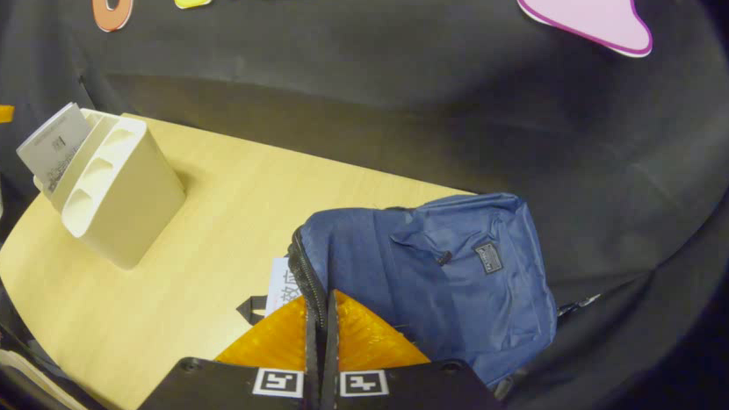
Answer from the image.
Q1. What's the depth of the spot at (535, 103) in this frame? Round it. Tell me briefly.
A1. In this image, the depth of the spot at (535, 103) is roughly 0.29 m.

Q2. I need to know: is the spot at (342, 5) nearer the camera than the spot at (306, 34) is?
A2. Yes

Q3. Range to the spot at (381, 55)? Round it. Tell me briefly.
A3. Seen from the camera, the spot at (381, 55) lies at a depth of 0.32 m.

